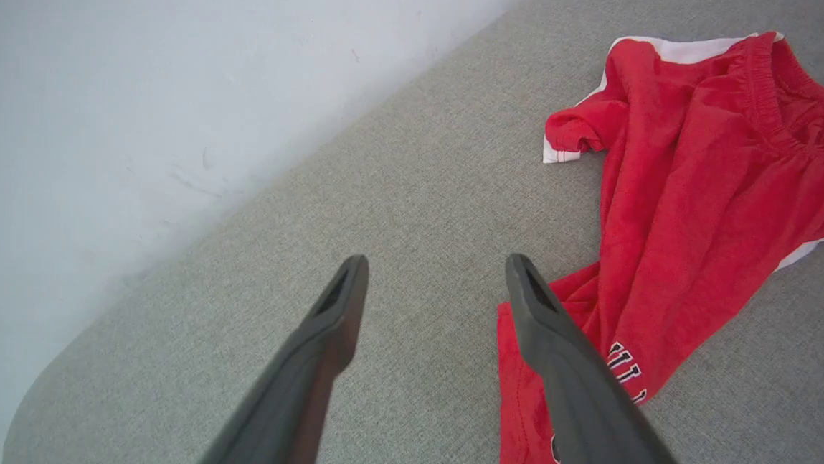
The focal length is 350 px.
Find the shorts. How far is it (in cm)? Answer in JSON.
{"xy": [711, 179], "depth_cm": 22.2}
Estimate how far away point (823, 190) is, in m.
0.209
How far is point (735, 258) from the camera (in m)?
0.209
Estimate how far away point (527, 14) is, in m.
0.421
